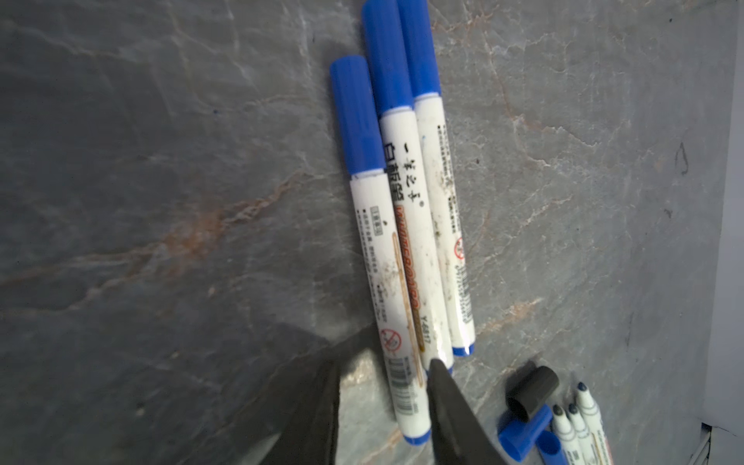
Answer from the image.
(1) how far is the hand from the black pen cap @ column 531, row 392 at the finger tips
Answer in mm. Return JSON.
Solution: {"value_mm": 111}
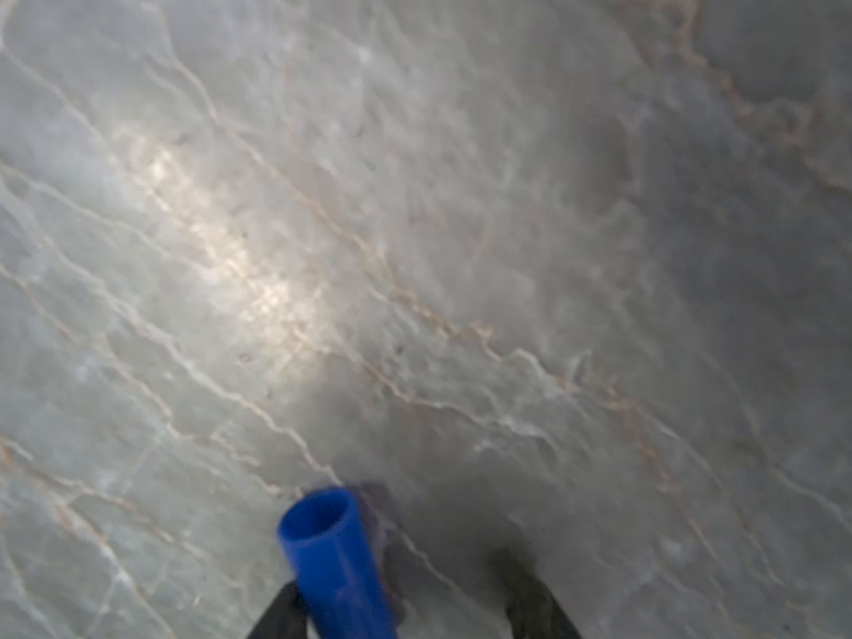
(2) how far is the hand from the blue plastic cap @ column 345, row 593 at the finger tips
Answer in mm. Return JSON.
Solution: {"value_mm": 15}
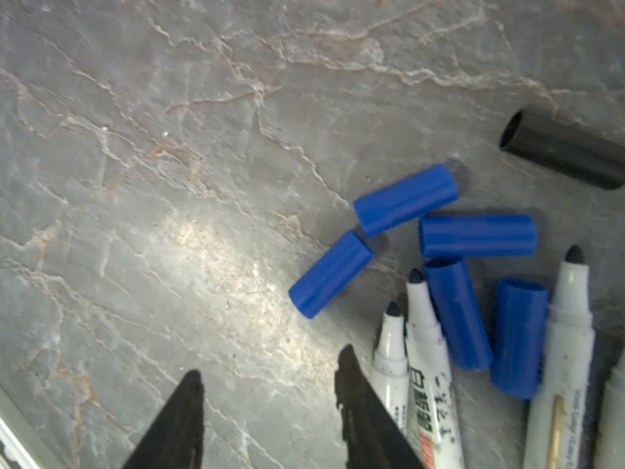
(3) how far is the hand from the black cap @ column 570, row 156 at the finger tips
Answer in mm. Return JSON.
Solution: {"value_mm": 112}
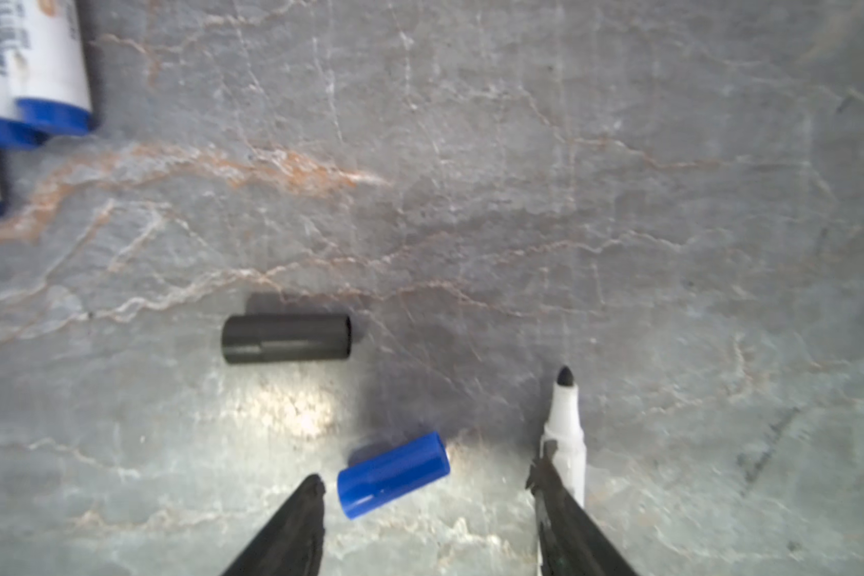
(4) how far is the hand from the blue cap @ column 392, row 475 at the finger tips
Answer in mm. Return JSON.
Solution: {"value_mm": 16}
